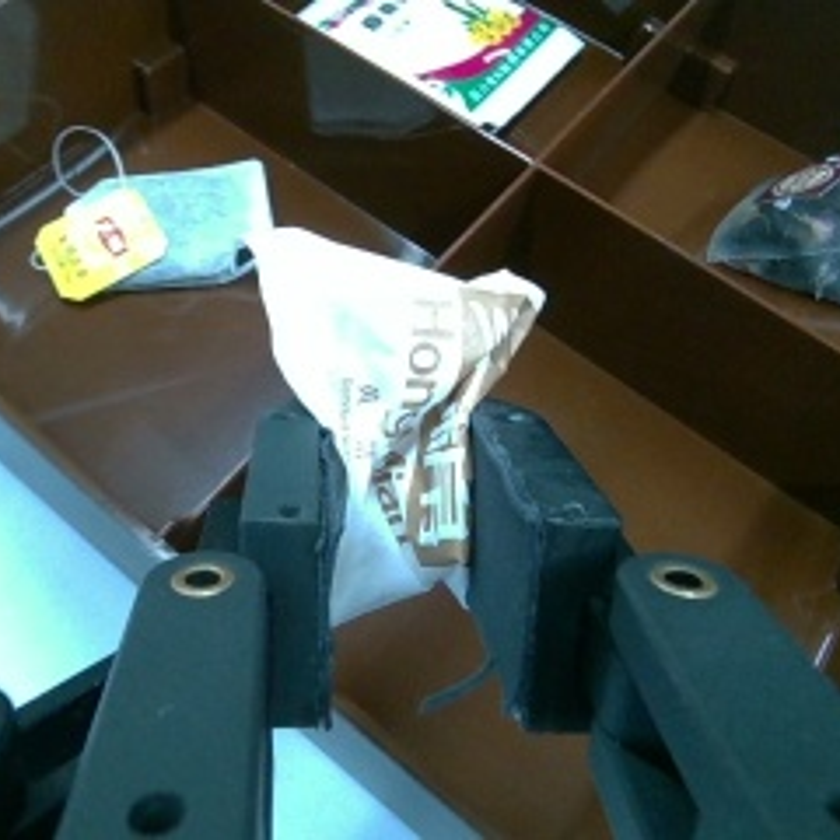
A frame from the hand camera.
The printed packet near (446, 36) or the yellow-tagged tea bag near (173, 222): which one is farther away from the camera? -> The printed packet lies farther out.
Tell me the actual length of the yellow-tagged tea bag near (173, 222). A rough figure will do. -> It comes to about 7 centimeters.
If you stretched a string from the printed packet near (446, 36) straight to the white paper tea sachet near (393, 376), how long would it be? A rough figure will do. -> Around 20 centimeters, point to point.
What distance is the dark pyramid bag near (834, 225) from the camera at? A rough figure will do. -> Estimated at 21 centimeters.
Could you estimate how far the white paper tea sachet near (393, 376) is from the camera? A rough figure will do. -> Roughly 10 centimeters from the viewpoint.
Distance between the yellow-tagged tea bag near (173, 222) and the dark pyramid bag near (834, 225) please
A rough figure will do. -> approx 18 centimeters
